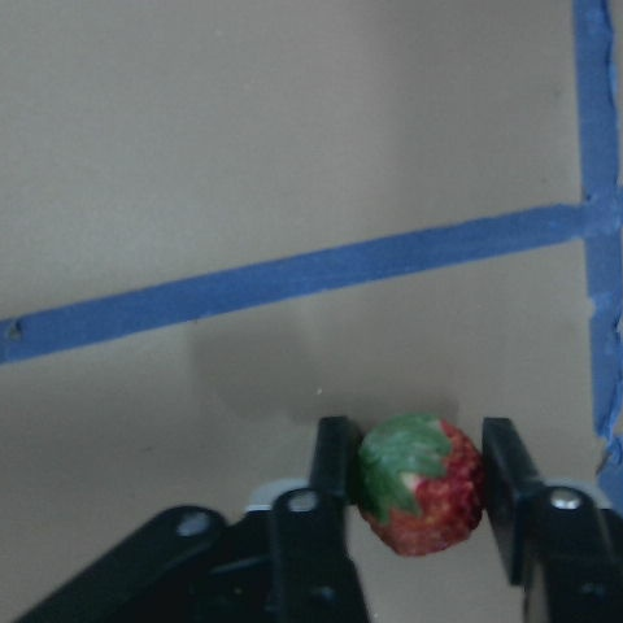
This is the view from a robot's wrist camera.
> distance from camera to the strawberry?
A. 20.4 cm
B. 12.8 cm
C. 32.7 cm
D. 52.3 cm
B. 12.8 cm
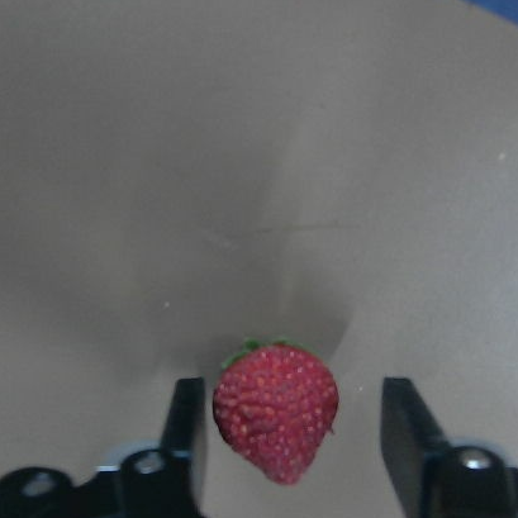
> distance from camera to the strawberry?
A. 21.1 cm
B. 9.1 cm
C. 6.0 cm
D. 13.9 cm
D. 13.9 cm
